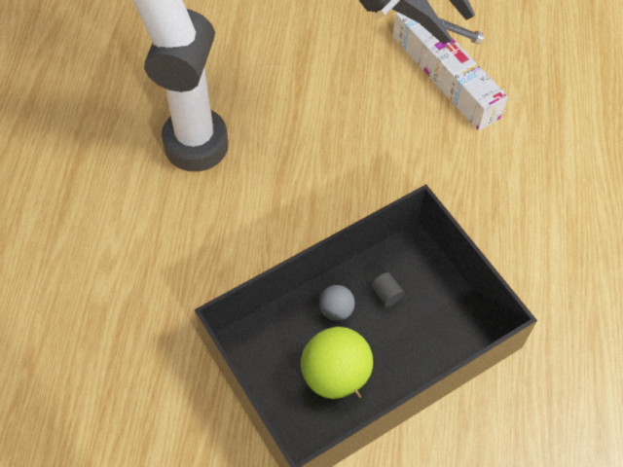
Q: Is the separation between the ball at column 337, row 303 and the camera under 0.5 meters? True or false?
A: false
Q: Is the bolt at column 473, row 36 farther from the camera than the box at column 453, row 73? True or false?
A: false
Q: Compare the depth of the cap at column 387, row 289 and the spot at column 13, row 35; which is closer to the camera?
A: the cap at column 387, row 289
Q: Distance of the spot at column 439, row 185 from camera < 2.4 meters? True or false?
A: true
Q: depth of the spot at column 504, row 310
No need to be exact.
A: 0.99 meters
